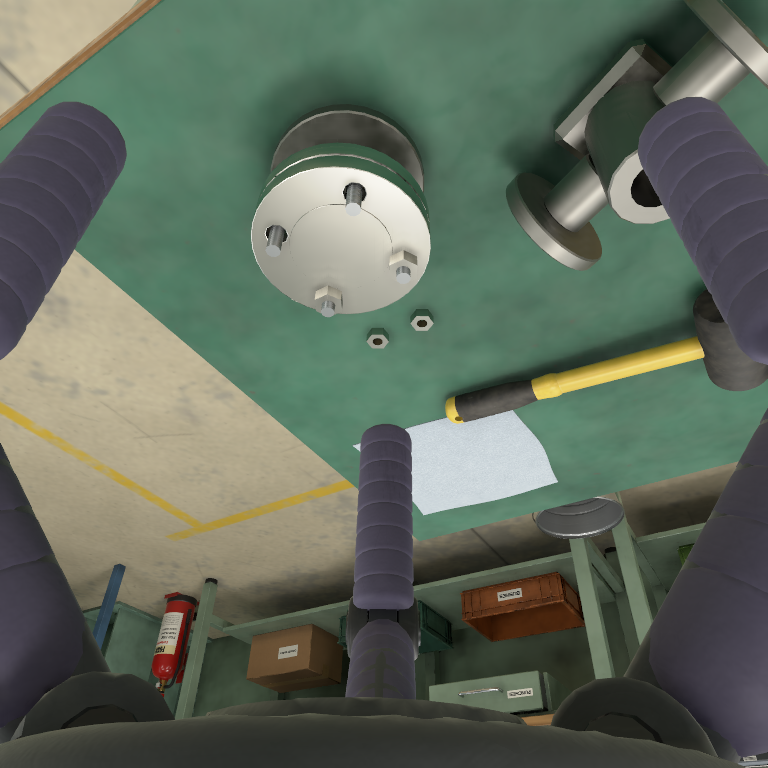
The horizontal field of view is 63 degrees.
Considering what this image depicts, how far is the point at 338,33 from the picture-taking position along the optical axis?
410 mm

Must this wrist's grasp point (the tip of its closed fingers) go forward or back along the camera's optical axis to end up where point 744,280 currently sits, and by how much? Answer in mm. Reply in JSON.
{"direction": "back", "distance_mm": 53}

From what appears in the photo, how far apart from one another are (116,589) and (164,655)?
42.1 centimetres

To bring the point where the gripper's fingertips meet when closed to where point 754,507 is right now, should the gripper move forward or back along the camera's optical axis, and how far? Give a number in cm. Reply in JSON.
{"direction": "back", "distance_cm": 6.9}

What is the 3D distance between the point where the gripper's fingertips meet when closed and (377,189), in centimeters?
28.7

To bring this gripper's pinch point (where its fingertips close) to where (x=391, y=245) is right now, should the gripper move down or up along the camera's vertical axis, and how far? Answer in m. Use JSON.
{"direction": "up", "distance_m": 0.072}

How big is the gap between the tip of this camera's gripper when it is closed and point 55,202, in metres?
0.061

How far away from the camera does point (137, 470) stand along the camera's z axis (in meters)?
2.310

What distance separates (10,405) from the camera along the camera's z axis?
202.5 cm

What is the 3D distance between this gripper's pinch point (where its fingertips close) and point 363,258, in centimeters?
31.6

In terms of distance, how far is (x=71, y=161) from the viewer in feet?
0.302

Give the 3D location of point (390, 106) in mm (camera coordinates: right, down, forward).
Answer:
(5, -200, 446)

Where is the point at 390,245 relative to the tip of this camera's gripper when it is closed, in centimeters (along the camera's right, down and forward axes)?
(0.5, -7.2, 30.0)

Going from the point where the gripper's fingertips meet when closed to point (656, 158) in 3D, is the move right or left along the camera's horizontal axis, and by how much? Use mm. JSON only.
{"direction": "right", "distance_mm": 43}

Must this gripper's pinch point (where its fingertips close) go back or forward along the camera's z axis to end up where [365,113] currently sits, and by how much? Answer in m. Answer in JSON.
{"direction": "forward", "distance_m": 0.312}

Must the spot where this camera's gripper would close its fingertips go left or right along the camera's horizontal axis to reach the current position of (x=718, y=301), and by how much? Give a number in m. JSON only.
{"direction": "right", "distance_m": 0.043}

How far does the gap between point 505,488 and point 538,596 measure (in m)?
1.732

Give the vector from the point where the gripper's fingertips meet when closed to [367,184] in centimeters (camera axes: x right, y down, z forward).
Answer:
(-1.0, -10.3, 26.6)

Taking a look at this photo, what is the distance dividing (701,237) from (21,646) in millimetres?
91

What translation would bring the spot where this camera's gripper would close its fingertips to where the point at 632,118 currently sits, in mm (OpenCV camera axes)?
(154, -140, 256)
